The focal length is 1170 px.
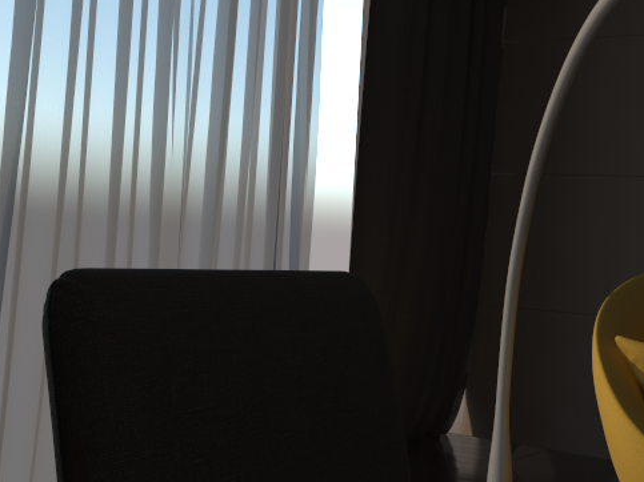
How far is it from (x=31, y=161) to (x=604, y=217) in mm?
3378

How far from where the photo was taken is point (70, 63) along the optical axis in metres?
3.19

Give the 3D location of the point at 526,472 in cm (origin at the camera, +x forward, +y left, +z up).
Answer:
(526, -92, -104)

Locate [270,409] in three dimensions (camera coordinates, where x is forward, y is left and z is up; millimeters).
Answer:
(724, 32, -103)

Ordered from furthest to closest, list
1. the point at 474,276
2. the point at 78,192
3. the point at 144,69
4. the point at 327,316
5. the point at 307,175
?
the point at 474,276, the point at 307,175, the point at 144,69, the point at 78,192, the point at 327,316

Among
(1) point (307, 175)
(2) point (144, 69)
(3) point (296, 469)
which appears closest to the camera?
(3) point (296, 469)

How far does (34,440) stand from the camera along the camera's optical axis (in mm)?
3162

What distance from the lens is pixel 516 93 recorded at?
6078 mm

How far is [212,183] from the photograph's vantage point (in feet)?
13.1

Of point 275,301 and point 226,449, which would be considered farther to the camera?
point 275,301

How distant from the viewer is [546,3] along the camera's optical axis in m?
5.99

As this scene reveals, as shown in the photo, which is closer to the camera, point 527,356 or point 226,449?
point 226,449

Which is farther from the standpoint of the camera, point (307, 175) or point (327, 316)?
point (307, 175)

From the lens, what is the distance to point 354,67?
5.43m

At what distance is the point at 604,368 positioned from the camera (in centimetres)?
354

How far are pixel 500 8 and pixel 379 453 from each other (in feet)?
17.1

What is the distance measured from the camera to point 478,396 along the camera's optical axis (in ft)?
20.2

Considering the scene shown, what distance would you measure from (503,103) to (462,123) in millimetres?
798

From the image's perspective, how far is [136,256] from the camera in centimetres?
365

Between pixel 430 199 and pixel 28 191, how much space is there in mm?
2295

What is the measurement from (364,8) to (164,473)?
3799 millimetres

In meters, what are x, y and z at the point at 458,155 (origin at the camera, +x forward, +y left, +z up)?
(5.40, -0.63, 0.40)

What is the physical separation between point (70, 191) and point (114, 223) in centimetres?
19
